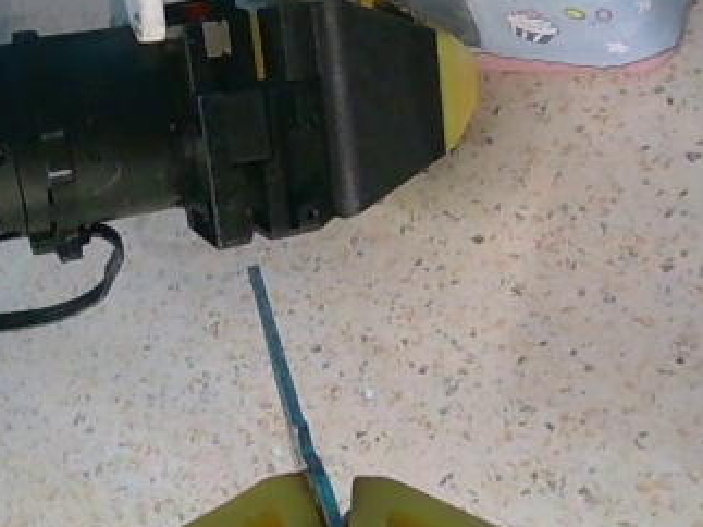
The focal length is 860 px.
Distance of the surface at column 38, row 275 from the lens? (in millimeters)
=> I'd say 427 millimeters.
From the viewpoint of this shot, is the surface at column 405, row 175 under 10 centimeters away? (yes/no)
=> no
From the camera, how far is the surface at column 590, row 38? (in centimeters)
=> Depth: 25.8 centimeters.
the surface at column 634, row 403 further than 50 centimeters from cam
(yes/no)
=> no
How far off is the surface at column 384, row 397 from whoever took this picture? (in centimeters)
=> Around 28.3 centimeters.
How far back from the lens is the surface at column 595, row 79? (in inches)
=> 11.0 inches from the camera.
